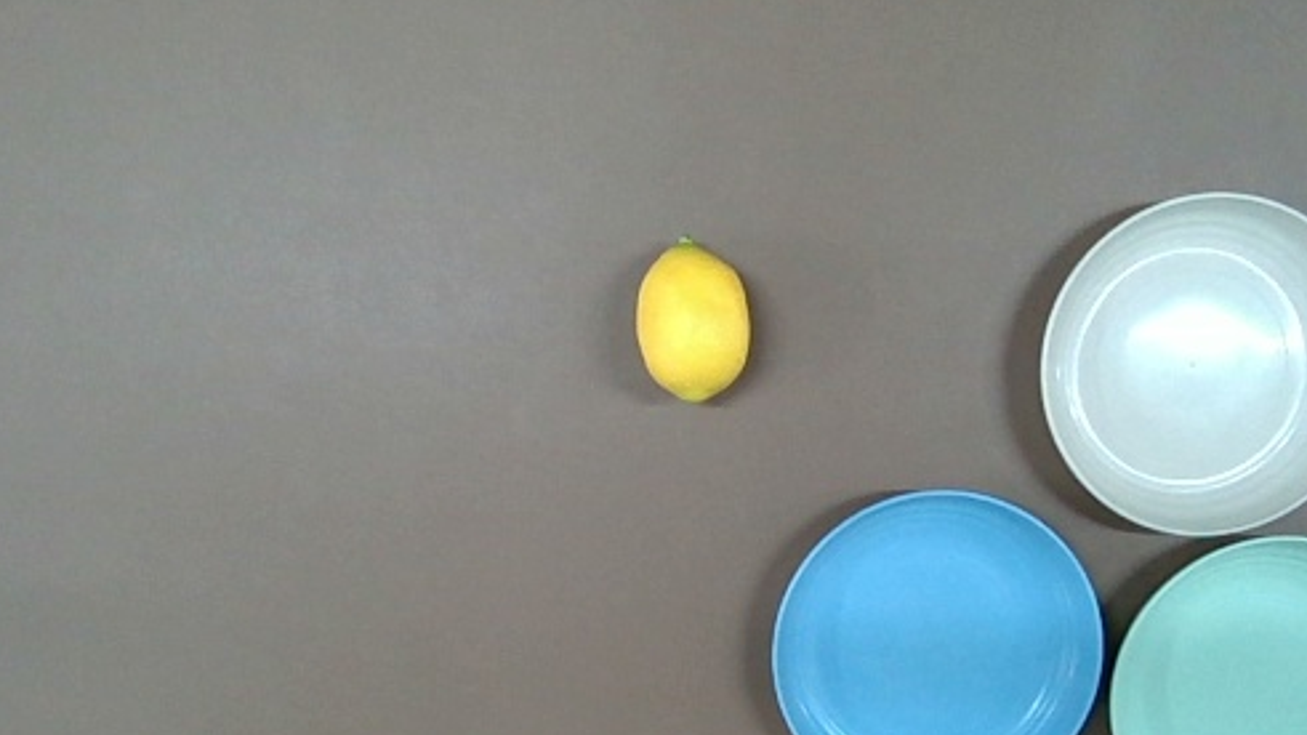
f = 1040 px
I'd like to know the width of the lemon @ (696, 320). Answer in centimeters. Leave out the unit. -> 6
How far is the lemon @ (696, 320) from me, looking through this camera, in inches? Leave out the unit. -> 22
